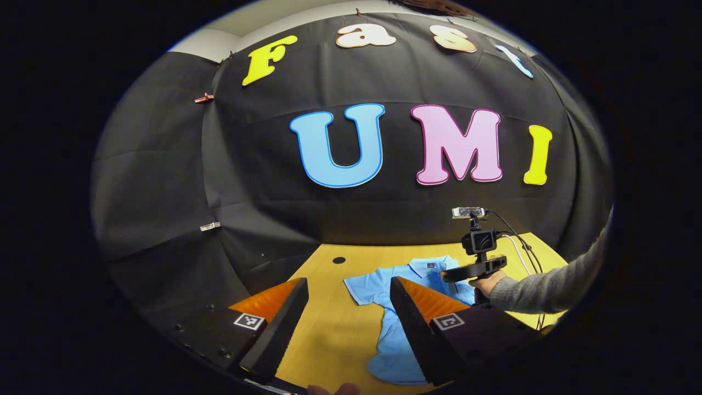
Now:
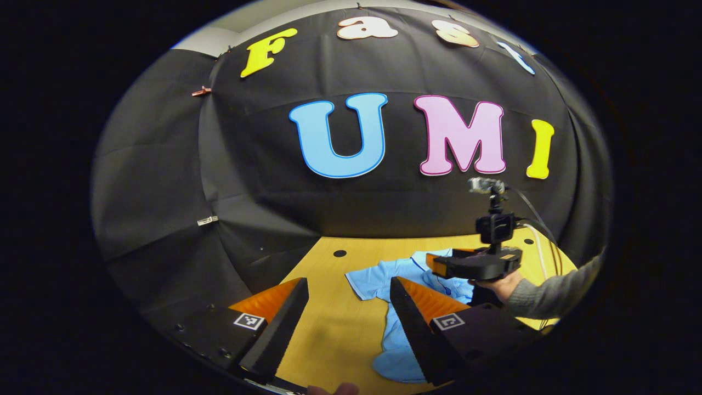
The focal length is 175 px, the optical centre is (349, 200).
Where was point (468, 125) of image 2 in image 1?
[464, 134]
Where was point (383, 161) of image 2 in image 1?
[380, 171]
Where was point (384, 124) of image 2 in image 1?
[381, 135]
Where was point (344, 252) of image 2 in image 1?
[343, 259]
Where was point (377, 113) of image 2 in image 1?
[374, 123]
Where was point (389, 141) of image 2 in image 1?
[387, 151]
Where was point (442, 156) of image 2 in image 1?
[438, 165]
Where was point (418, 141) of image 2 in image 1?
[415, 150]
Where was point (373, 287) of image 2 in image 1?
[370, 292]
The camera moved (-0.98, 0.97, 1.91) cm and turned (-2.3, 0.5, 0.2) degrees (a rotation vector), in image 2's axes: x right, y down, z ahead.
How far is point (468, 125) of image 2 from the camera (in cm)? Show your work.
Same point in image 1: (464, 134)
Lens distortion: too large to triangulate
Estimated depth ≈ 44.4 cm
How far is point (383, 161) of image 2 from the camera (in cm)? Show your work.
Same point in image 1: (380, 171)
Lens distortion: too large to triangulate
Estimated depth ≈ 56.1 cm
